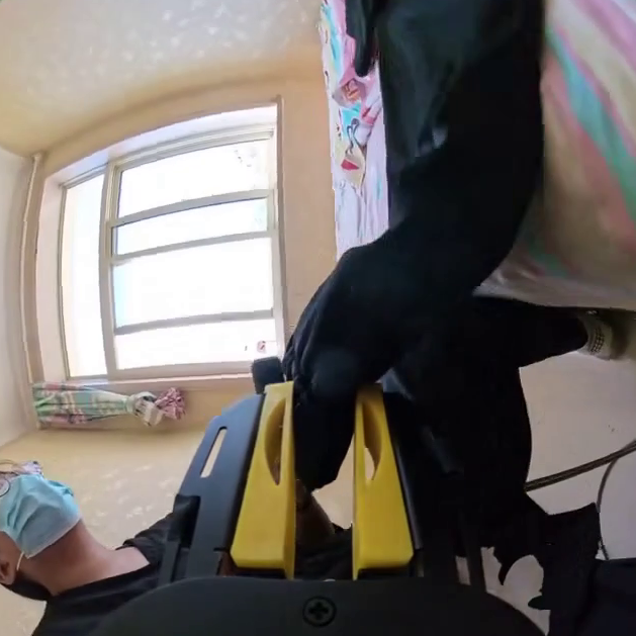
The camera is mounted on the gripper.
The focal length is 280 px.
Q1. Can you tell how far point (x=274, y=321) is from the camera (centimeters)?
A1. 166.5 centimeters from the camera.

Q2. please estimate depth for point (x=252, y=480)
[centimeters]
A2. 6.7 centimeters, roughly.

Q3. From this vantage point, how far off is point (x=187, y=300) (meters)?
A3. Around 1.692 meters.

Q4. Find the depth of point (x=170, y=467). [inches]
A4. Depth: 42.5 inches.

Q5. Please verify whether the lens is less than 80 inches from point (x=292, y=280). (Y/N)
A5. Y

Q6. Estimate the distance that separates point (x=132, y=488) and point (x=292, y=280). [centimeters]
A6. Straight line: 126.5 centimeters.

